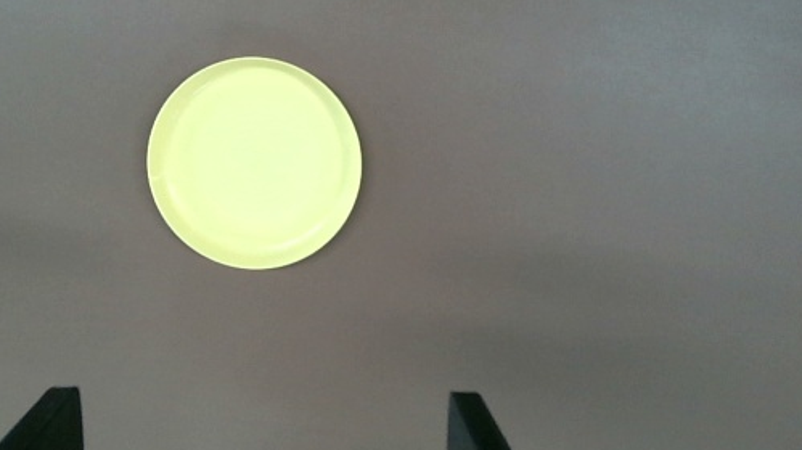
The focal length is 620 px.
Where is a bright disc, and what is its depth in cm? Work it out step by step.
Location: (256, 163)
Edge pixels: (147, 163), (362, 163)
Size in the image = 362 - 147 = 215 px
Physical size ≈ 18.8 cm
Distance from the camera = focal length · physical size / size in the image = 620 · 18.8 / 215 = 54.2 cm
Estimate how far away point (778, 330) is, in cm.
56.8
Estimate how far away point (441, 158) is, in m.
0.55
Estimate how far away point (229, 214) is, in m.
0.56
